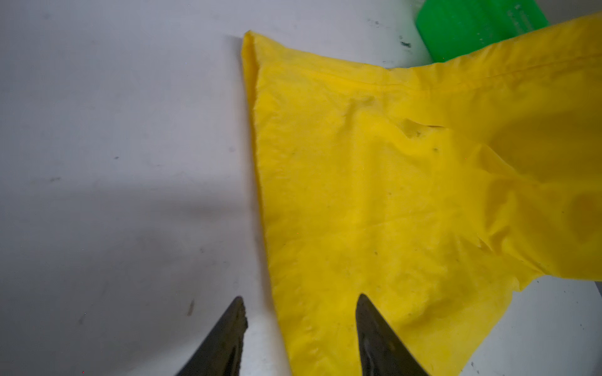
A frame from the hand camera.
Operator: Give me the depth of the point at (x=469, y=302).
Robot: ~20.2 cm
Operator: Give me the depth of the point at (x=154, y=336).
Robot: ~12.0 cm
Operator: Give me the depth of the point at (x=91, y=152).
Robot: ~13.2 cm
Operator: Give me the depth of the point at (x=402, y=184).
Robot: ~21.7 cm
